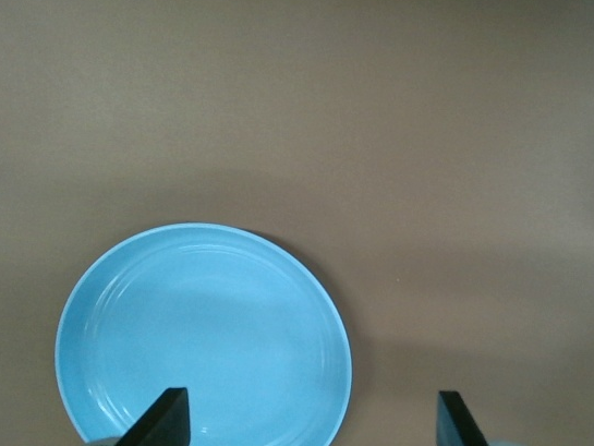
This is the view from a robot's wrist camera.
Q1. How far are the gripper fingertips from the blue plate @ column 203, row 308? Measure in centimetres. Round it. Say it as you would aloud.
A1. sixteen centimetres

